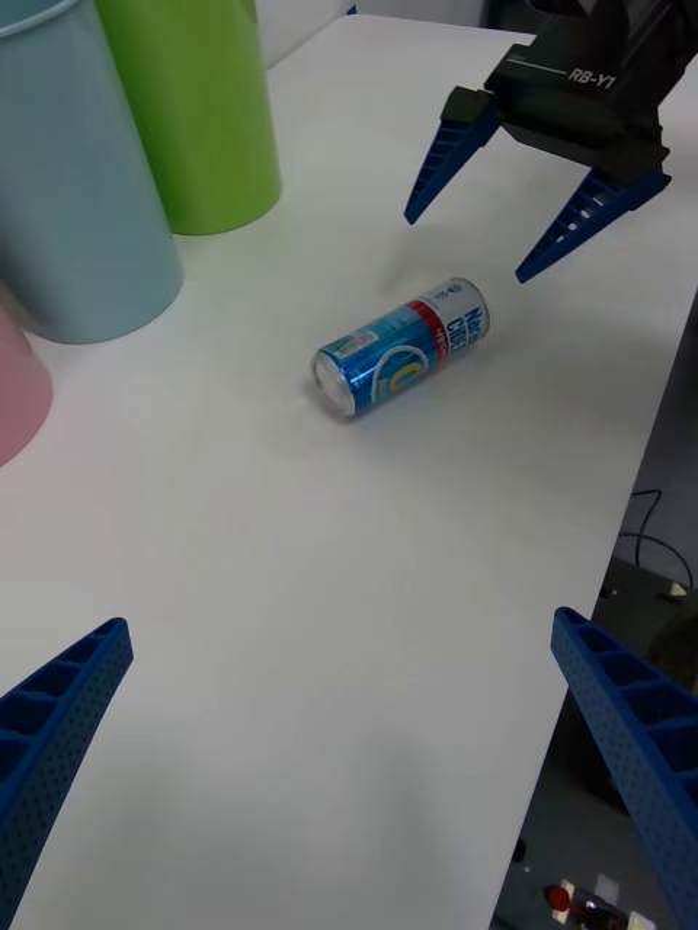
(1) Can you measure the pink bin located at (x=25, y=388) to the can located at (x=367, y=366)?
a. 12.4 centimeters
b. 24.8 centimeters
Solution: b
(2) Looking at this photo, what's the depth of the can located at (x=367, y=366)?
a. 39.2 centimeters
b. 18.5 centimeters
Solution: a
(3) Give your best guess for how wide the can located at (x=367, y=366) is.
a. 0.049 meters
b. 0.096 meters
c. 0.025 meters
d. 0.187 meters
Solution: a
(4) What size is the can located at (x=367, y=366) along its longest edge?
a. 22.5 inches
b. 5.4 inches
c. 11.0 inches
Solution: b
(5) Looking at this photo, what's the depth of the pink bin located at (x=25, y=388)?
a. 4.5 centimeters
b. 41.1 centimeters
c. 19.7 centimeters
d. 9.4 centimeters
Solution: b
